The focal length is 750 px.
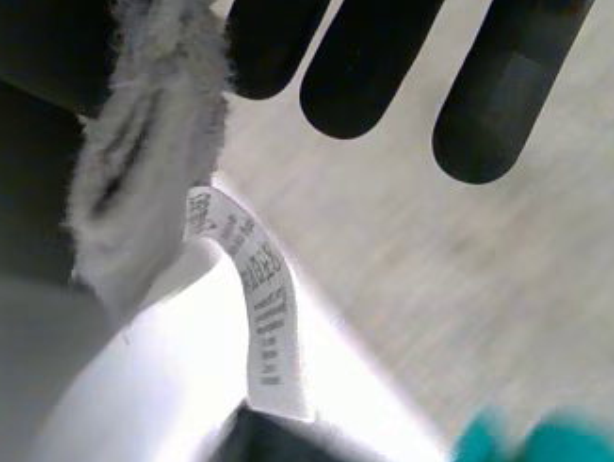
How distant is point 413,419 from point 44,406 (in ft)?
1.124

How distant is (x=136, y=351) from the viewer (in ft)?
1.016

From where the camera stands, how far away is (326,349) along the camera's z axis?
0.490m

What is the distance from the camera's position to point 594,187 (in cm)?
50.0

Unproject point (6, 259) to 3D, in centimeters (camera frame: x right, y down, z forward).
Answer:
(-11.4, 1.1, 27.6)

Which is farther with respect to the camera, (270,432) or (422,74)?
(422,74)

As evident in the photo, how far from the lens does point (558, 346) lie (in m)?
0.527

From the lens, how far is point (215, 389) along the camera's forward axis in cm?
34.2

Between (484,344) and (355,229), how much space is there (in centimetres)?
11.9

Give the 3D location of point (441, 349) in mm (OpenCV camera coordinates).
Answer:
(94, 83, 544)

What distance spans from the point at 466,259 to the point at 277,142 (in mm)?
155

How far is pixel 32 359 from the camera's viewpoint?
255 millimetres

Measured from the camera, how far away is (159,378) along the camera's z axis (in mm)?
311

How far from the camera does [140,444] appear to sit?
0.898 feet

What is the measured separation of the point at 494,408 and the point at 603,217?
0.153 metres

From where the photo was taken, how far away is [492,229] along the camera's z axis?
1.702 ft

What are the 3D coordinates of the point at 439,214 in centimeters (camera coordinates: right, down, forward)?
(9.1, -1.3, 52.3)

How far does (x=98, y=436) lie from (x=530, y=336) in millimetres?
352

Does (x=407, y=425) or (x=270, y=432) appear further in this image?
(x=407, y=425)

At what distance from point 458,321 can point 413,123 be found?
142 millimetres

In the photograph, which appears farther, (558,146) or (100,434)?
(558,146)
